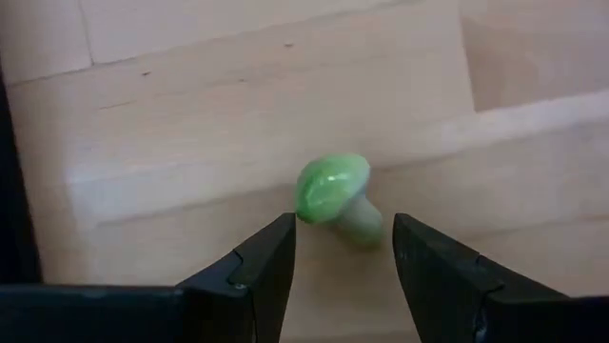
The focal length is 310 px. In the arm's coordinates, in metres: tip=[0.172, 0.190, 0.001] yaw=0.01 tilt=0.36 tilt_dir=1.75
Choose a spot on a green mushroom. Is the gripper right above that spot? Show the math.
Green mushroom: pixel (335, 198)
Going straight down, the gripper lands at: (335, 224)
Gap right in the picture ≈ 0.000 m
Gap up in the picture ≈ 0.010 m
Picture right, in the arm's axes = (cos(yaw), sin(yaw)) = (cos(0.01), sin(0.01)) = (1.000, 0.010)
Picture up, in the arm's axes = (-sin(yaw), cos(yaw)) = (-0.010, 1.000)
Move = gap right · picture right + gap up · picture up = 0.000 · (1.000, 0.010) + 0.010 · (-0.010, 1.000) = (0.000, 0.010) m
Target = tip + move = (0.172, 0.190) + (0.000, 0.010) = (0.172, 0.200) m
Distance to move = √(0.000² + 0.010²) = 0.010 m
Lined up (within 0.02 m)? 0.010 < 0.02, so yes
